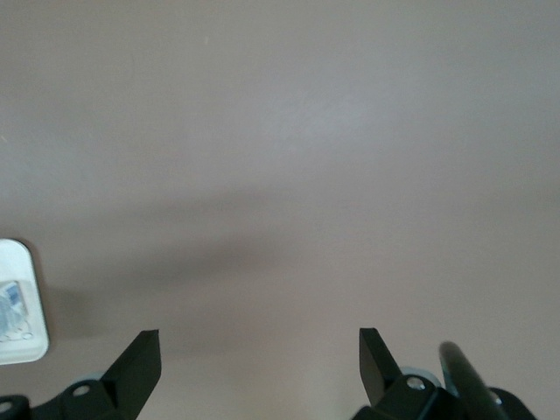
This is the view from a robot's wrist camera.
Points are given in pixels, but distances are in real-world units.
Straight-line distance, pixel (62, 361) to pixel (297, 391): 43 centimeters.
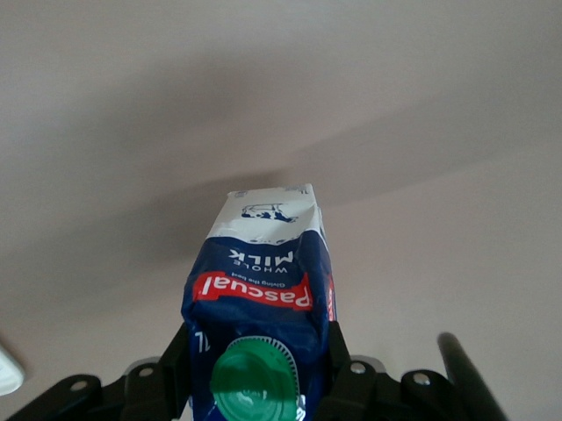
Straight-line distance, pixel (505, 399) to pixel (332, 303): 66 centimeters.
